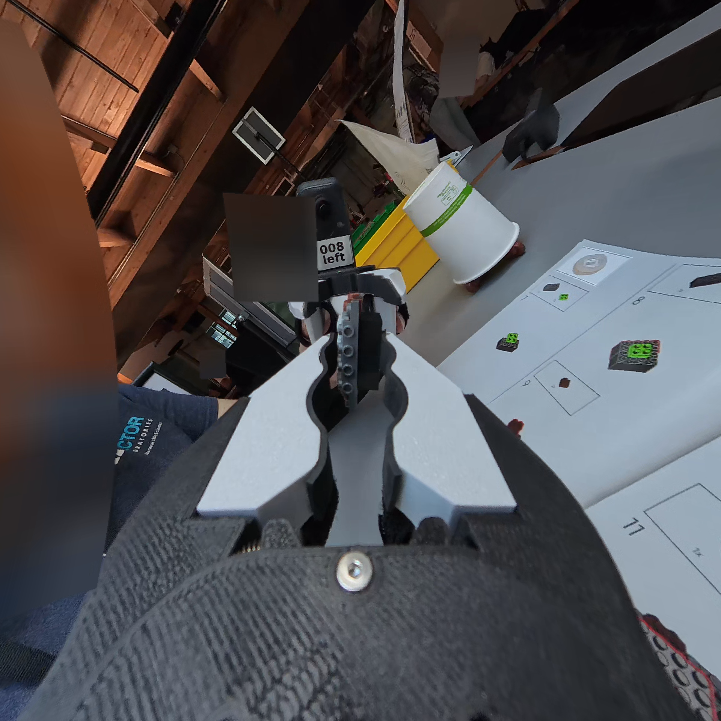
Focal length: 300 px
**What distance separates the surface at (411, 102) from the camera?**
12.7 ft

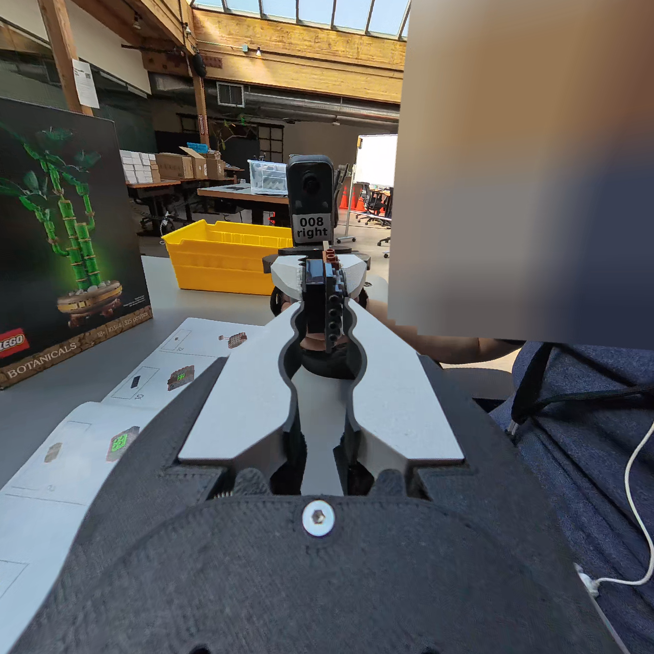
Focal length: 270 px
**What distance separates the surface at (90, 24) from the camera?**
16.1 ft

